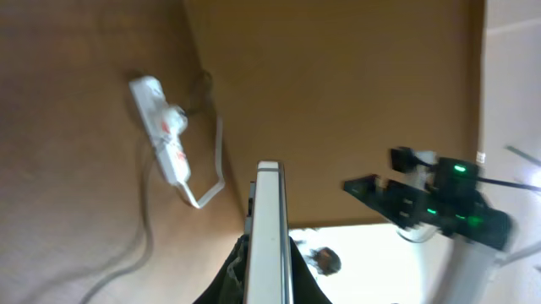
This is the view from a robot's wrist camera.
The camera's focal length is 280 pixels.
Along the optical axis, pixel [391, 245] is offset behind pixel [23, 149] by 102.2 in.
The vector from pixel [171, 254] to pixel [396, 64] has a length of 29.7 in.
The distance separating pixel [299, 269] and pixel [528, 268] is roughly 143.5 in.
Looking at pixel [171, 254] and pixel [299, 269], the one further back is pixel [171, 254].
Out of pixel [528, 268] and pixel [396, 64], closest to the camera is pixel [396, 64].
The camera is separated from pixel [126, 125] by 17.6 in.
Between pixel [391, 245] and pixel [23, 149], the distance is 124.7 in.
